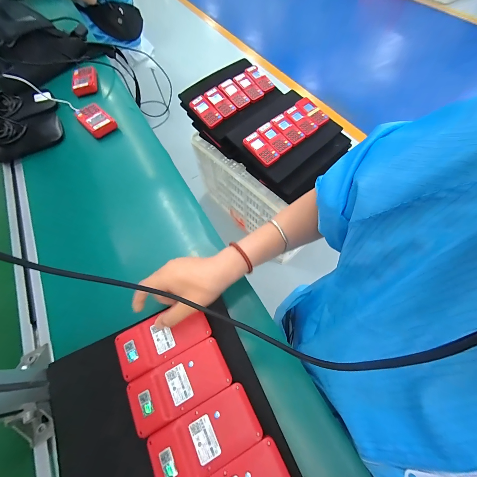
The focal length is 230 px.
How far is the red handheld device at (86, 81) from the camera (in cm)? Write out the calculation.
Edges: (84, 66), (84, 96)
Physical size ≈ 8.5 cm
Size in the image = 96 − 66 = 30 px
Distance from the camera = focal length × physical size ÷ size in the image = 230 × 8.5 ÷ 30 = 65.2 cm
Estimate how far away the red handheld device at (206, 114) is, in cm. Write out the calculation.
Edges: (193, 99), (217, 125)
Physical size ≈ 12.6 cm
Size in the image = √((217 − 193)² + (125 − 99)²) = 35 px
Distance from the camera = focal length × physical size ÷ size in the image = 230 × 12.6 ÷ 35 = 82.8 cm
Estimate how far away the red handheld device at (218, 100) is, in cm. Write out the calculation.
Edges: (208, 90), (231, 115)
Physical size ≈ 12.5 cm
Size in the image = √((231 − 208)² + (115 − 90)²) = 34 px
Distance from the camera = focal length × physical size ÷ size in the image = 230 × 12.5 ÷ 34 = 84.6 cm
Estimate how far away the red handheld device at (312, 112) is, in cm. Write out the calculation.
Edges: (299, 100), (325, 123)
Physical size ≈ 12.4 cm
Size in the image = √((325 − 299)² + (123 − 100)²) = 35 px
Distance from the camera = focal length × physical size ÷ size in the image = 230 × 12.4 ÷ 35 = 81.5 cm
